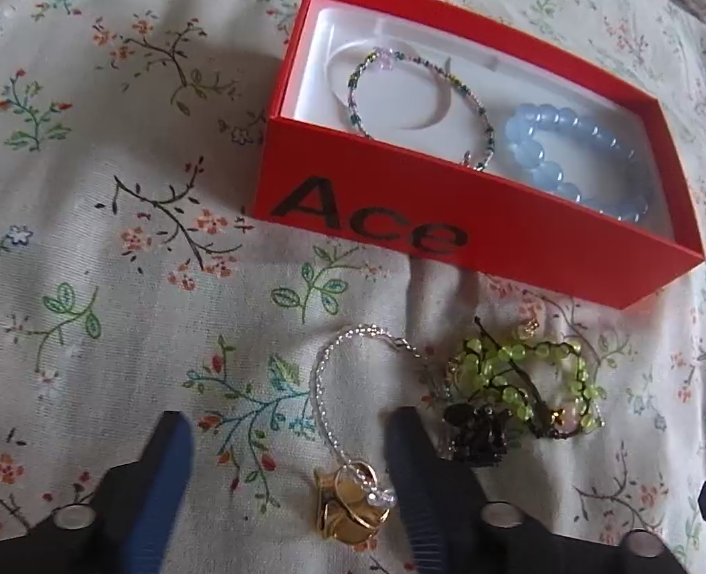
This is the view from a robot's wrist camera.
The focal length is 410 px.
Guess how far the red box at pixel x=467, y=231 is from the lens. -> The red box at pixel x=467, y=231 sits about 6.9 in away.
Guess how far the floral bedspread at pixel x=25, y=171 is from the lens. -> The floral bedspread at pixel x=25, y=171 sits about 6.0 in away.
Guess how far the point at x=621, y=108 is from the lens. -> The point at x=621, y=108 sits about 8.2 in away.
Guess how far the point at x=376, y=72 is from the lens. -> The point at x=376, y=72 sits about 7.2 in away.
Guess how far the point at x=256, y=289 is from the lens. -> The point at x=256, y=289 sits about 6.6 in away.
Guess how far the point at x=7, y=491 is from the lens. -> The point at x=7, y=491 sits about 4.5 in away.
